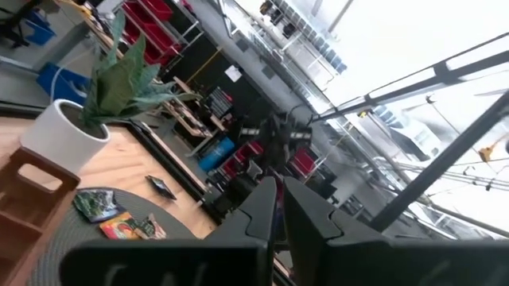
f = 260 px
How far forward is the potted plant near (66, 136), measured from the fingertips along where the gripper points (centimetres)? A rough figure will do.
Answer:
26 cm.
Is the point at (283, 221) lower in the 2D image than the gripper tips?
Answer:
Yes.
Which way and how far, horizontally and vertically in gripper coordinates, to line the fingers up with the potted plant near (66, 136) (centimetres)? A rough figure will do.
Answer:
29 cm left, 6 cm down.
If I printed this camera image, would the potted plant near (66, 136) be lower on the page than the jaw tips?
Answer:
No.
